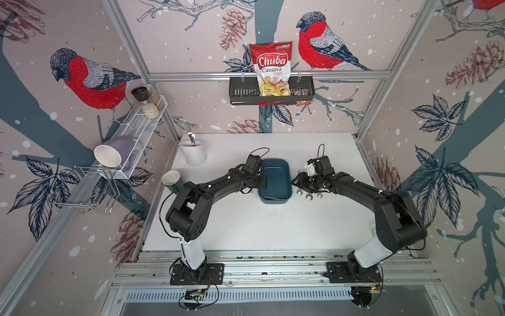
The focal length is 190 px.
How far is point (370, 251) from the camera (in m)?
0.574
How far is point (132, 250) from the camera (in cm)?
84.7
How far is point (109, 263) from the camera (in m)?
0.735
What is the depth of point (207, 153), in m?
1.152
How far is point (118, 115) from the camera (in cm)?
79.4
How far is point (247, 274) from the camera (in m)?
0.759
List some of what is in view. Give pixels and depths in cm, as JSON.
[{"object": "dark lid spice jar", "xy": [141, 93], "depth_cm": 79.4}, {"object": "white utensil holder", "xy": [196, 155], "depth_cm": 103.3}, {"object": "purple white cup", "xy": [114, 152], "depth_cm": 61.7}, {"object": "aluminium horizontal rail", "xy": [154, 76], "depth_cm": 94.9}, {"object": "black wire basket", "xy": [242, 90], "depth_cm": 96.0}, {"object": "cream round jar", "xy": [150, 111], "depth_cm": 84.8}]
